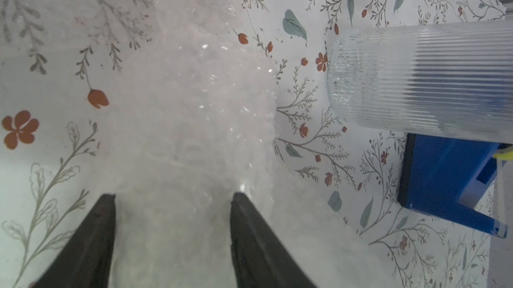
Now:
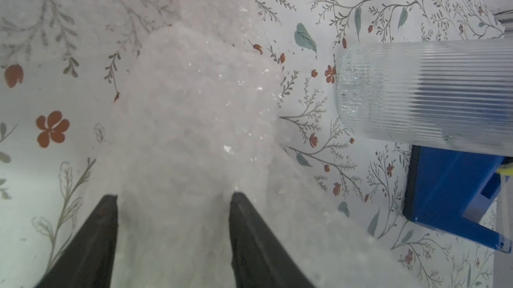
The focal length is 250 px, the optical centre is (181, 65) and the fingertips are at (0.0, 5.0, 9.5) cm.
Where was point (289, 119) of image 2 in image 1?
[278, 110]
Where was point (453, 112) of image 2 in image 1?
[449, 99]
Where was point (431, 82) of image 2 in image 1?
[426, 68]
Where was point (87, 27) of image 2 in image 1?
[54, 20]
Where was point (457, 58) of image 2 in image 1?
[454, 42]
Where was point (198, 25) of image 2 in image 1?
[174, 15]
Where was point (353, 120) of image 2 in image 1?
[346, 108]
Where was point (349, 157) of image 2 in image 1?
[341, 146]
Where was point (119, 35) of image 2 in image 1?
[91, 28]
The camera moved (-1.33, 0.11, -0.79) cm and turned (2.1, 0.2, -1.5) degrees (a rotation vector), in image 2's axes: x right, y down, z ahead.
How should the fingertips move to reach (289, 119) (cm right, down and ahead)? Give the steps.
Match in image 1: (278, 110)
Lens distortion: small
Corrected for the turn = (278, 110) rotated by (-2.1, -0.2, 1.5) degrees = (276, 122)
Shift in x = 276 − 289 = -13 px
Pixels from centre = 276 − 181 = 95 px
Depth = (focal length × move right − pixels from centre × move ahead) ÷ shift = (250 × (-1.33) − 95 × (-0.79)) ÷ (-13) = (-332.5 − (-75.05)) ÷ (-13) = -257.45 ÷ (-13) = 19.8 cm
Right of the camera ≈ 8.6 cm
Down from the camera ≈ 4.0 cm
From the fingertips = (right, down, depth) − fingertips = (8.6, 4.0, 19.8) − (0.0, 5.0, 9.5) = (8.6, -1.0, 10.3) cm
Would the fingertips close on that exact spot? no
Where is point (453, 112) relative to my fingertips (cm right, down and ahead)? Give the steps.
Match in image 1: (449, 99)
Lens distortion: small
Corrected for the turn = (449, 99) rotated by (-2.1, -0.2, 1.5) degrees = (448, 115)
Shift in x = 448 − 453 = -5 px, too small to triangulate
Depth by eye ≈ 17.1 cm
Right of the camera ≈ 18.8 cm
Down from the camera ≈ 3.1 cm
From the fingertips = (right, down, depth) − fingertips = (18.8, 3.1, 17.1) − (0.0, 5.0, 9.5) = (18.8, -1.9, 7.6) cm
Would the fingertips close on that exact spot? no
